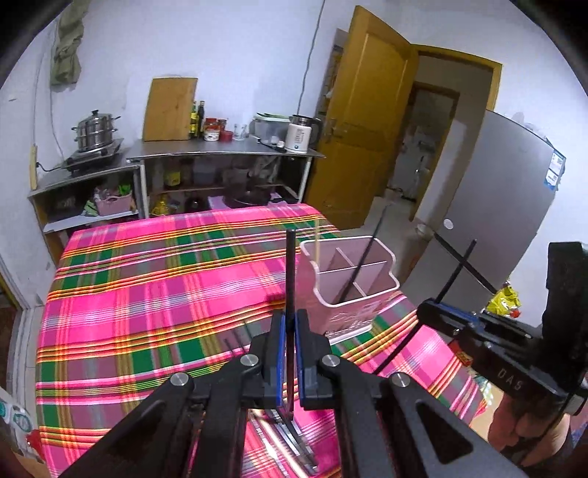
camera-to-kettle @ 300,136 distance: 122.1 centimeters
the spot at pixel 336,400-to-cutting board @ 169,109 depth gap: 98.9 centimeters
farther one between the open door @ 364,121 and the black chopstick @ 351,282: The open door
depth at the pink divided utensil holder @ 346,316: 30.9 centimeters
measured depth of the pink plaid tablecloth @ 165,294: 35.1 centimeters
depth reading for the spot at pixel 178,378: 6.4 centimeters
the wooden chopstick @ 316,245-the spot at pixel 207,107 closer to camera: The wooden chopstick @ 316,245
